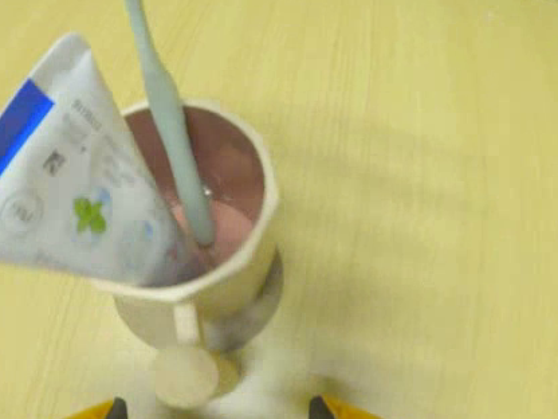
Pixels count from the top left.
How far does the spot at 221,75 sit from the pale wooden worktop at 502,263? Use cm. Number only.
22.9
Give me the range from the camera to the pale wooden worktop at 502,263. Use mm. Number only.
233
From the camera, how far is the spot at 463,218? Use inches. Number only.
9.6
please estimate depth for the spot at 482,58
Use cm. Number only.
29.9
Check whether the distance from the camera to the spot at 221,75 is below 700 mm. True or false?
true
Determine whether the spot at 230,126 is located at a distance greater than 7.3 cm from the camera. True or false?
true
